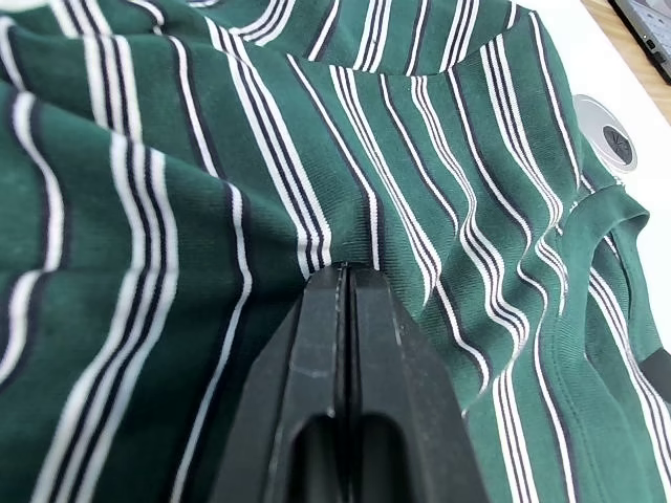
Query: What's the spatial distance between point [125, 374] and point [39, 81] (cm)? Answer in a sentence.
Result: A straight line from point [125, 374] to point [39, 81] would be 6.9 cm long.
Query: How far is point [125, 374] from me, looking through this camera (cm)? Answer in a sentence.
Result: The estimated depth of point [125, 374] from the camera is 6.9 cm.
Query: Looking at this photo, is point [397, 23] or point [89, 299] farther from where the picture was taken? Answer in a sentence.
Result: Of the pair point [397, 23] and point [89, 299], the one farther out is point [397, 23].
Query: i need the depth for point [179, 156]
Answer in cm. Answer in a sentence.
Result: The distance from the camera to point [179, 156] comes out to 8.3 cm.
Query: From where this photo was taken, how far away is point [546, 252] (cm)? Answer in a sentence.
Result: The estimated depth of point [546, 252] from the camera is 12.4 cm.
